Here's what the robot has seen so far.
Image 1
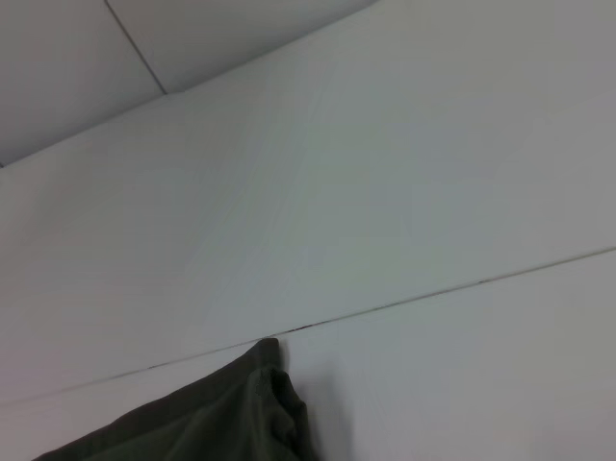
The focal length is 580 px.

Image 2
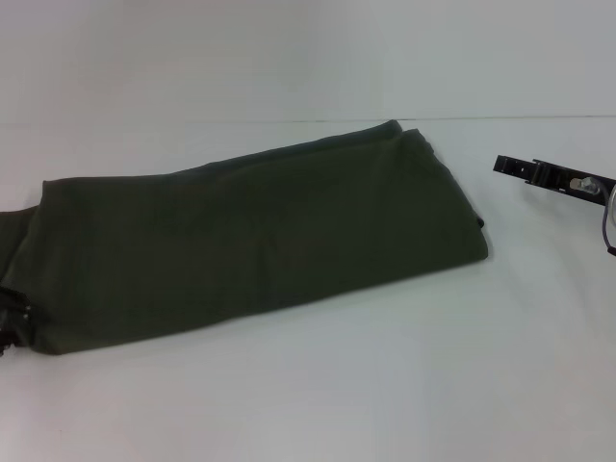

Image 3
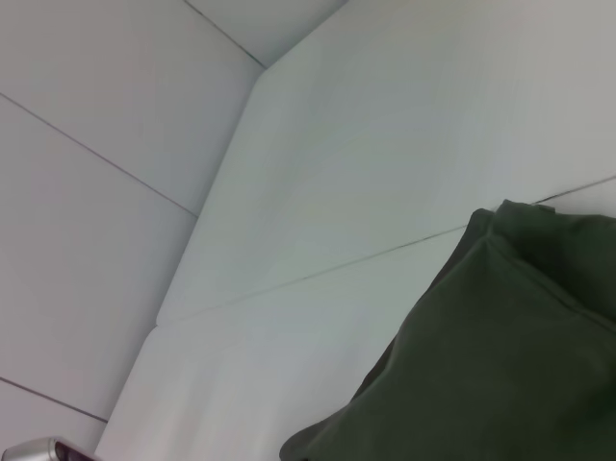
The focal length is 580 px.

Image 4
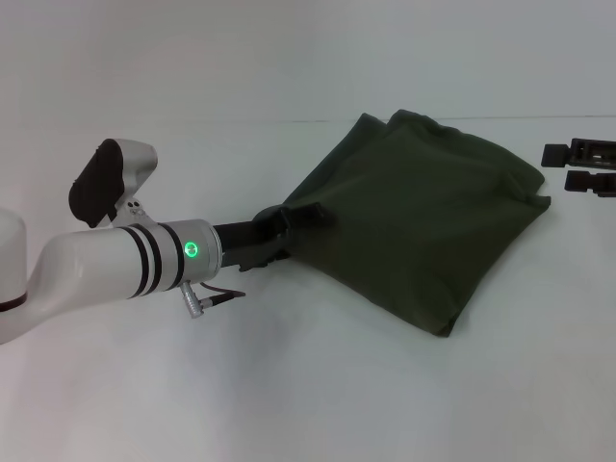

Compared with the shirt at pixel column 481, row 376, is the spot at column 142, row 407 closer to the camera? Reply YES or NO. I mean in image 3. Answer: NO
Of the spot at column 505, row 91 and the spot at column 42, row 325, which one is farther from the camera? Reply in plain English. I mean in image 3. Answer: The spot at column 42, row 325 is the more distant one.
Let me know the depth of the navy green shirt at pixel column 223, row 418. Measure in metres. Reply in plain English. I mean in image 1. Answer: 0.313 m from the camera.
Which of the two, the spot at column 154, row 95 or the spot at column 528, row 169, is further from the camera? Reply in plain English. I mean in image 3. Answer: The spot at column 154, row 95 is farther.
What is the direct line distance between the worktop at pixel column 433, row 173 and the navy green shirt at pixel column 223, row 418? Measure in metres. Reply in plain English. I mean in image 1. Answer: Estimated: 0.226 m.
